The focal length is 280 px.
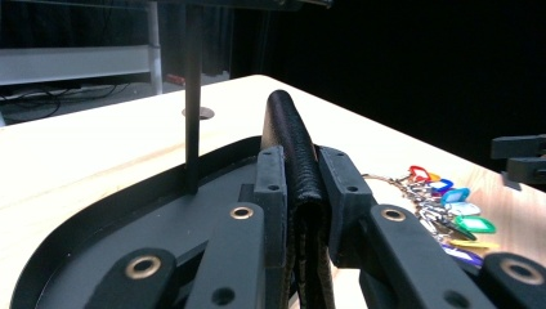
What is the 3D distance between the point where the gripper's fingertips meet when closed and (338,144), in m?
0.325

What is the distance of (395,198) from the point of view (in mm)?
333

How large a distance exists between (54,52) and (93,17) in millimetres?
414

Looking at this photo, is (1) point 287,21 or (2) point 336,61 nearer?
(2) point 336,61

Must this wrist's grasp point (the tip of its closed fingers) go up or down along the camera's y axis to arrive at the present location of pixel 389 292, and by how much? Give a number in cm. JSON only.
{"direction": "down", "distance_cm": 2.4}

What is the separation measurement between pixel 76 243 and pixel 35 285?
0.037 meters

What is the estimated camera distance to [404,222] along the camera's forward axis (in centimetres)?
6.7

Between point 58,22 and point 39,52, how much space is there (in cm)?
34.6

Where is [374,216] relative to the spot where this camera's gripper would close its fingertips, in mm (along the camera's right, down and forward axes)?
(16, 8, -44)

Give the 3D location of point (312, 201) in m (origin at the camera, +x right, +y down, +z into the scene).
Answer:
(0.012, 0.014, 0.084)

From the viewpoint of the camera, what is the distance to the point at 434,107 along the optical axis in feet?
3.342

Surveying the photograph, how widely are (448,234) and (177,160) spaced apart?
306 mm

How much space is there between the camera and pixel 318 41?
131.5 cm

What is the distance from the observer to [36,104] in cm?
160.4

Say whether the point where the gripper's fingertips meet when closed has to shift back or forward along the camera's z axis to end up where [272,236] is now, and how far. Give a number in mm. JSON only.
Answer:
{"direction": "back", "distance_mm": 36}

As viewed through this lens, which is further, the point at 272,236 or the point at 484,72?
the point at 484,72

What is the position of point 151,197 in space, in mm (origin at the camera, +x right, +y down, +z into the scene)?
(-110, 39, 251)

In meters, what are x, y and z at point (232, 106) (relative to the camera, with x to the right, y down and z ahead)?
(-0.069, -0.083, 0.476)

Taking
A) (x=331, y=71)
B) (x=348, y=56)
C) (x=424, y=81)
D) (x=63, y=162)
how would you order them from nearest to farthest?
(x=63, y=162) < (x=424, y=81) < (x=348, y=56) < (x=331, y=71)

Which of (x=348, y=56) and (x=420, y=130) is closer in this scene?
(x=420, y=130)

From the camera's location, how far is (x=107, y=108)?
395mm

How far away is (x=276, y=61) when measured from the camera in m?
1.531

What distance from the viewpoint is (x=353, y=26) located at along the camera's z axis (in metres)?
1.175

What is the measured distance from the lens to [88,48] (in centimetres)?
143.4

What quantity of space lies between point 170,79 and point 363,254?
2.253 metres

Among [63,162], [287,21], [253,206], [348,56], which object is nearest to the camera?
[253,206]

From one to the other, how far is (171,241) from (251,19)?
1434 mm
